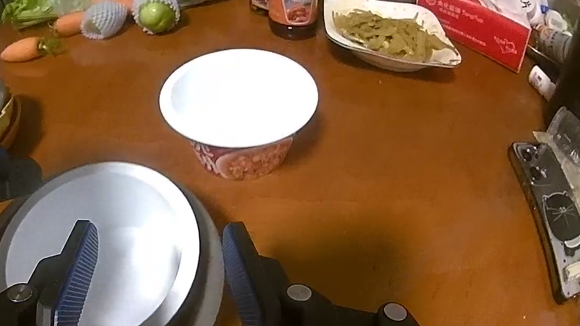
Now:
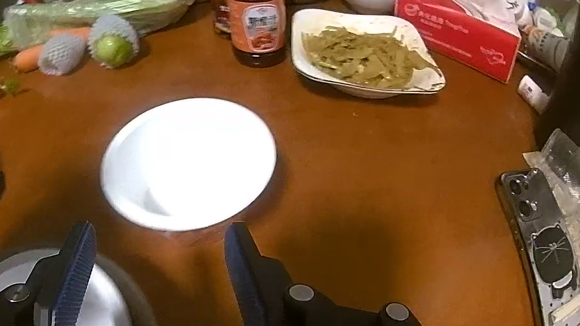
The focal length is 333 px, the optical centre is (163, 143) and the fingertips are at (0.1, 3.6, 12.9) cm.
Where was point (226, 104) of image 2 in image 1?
[270, 54]
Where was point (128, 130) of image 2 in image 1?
[173, 79]
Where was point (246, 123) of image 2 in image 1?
[288, 70]
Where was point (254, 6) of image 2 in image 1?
out of view
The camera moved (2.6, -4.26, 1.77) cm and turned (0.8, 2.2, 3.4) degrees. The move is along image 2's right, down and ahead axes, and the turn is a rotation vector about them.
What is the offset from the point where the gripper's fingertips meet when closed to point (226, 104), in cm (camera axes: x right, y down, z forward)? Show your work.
Match in image 1: (270, 54)
Lens distortion: too large to triangulate
Depth ≈ 23.2 cm
Right of the camera = (x − centre x) × depth / focal length = (226 − 163) × 23.2 / 333 = 4.4 cm
Down from the camera = (y − centre y) × depth / focal length = (104 − 143) × 23.2 / 333 = -2.7 cm
From the fingertips = (right, down, depth) − fingertips = (4.4, -2.7, 23.2) − (0.1, 3.6, 12.9) = (4.3, -6.3, 10.3) cm
Between the fingers? no
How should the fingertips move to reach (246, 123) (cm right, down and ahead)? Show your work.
Match in image 1: (288, 70)
Lens distortion: too large to triangulate
Depth ≈ 21.9 cm
Right of the camera = (x − centre x) × depth / focal length = (246 − 163) × 21.9 / 333 = 5.5 cm
Down from the camera = (y − centre y) × depth / focal length = (123 − 143) × 21.9 / 333 = -1.3 cm
From the fingertips = (right, down, depth) − fingertips = (5.5, -1.3, 21.9) − (0.1, 3.6, 12.9) = (5.4, -4.9, 9.0) cm
Between the fingers? no
